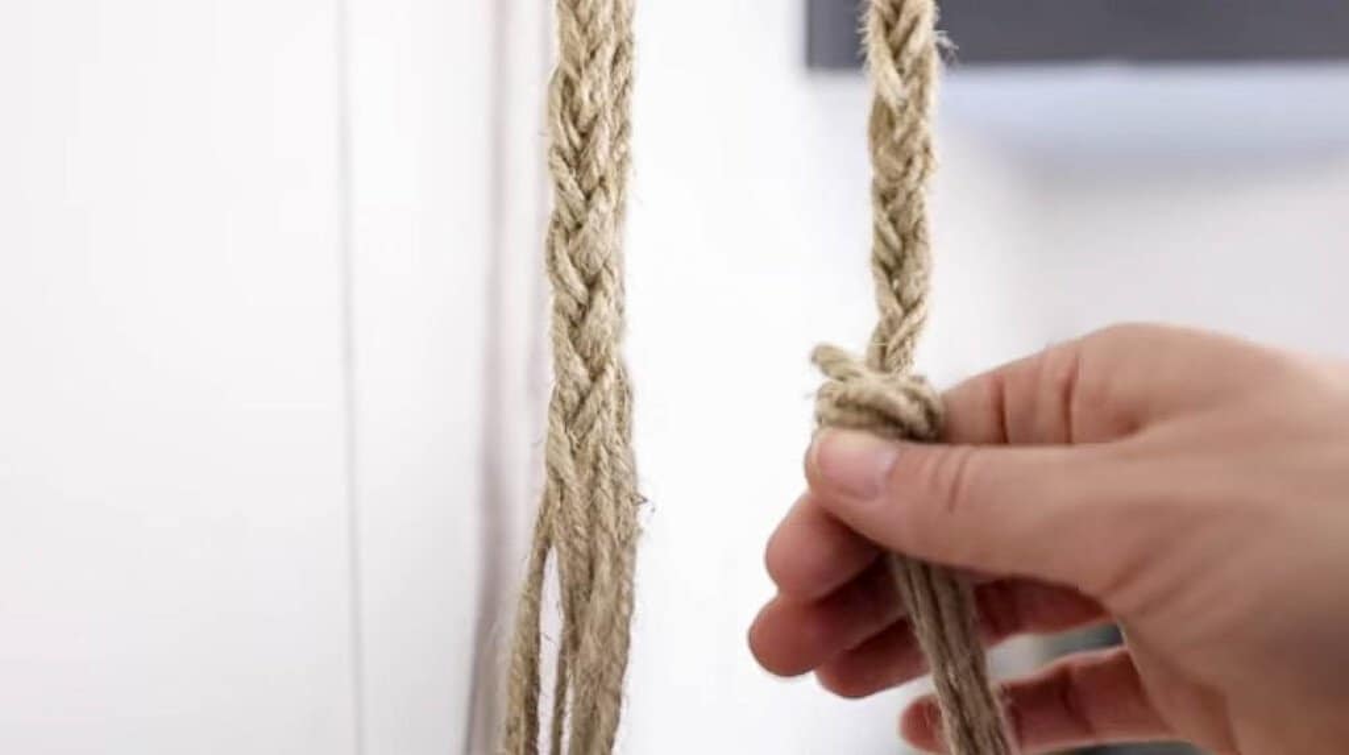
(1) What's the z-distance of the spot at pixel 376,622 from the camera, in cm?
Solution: 40.3 centimeters
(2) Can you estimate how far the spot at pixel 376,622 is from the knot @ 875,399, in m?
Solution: 0.101 meters
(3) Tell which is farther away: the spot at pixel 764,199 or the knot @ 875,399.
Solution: The spot at pixel 764,199
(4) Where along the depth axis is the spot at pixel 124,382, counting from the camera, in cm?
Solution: 35.2 centimeters
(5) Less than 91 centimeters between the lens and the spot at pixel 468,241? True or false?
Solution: True
